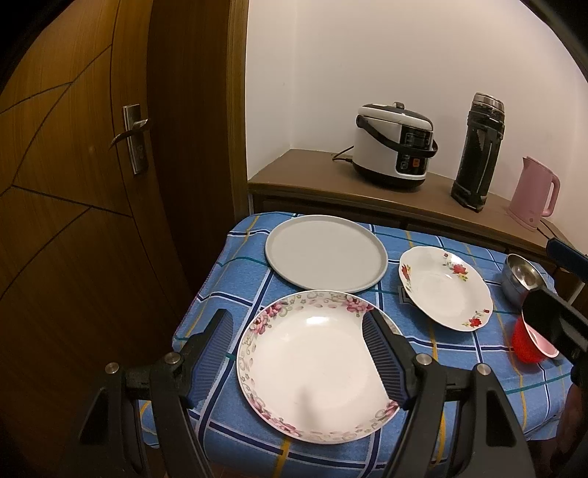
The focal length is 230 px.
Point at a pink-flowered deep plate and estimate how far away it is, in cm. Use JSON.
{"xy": [312, 371], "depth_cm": 20.9}
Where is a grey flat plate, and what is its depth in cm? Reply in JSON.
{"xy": [325, 252], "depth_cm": 37.3}
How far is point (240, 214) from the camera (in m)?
0.49
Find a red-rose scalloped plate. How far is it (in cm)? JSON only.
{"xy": [447, 287], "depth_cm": 31.2}
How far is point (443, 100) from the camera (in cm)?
54.7
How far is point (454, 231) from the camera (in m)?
0.45
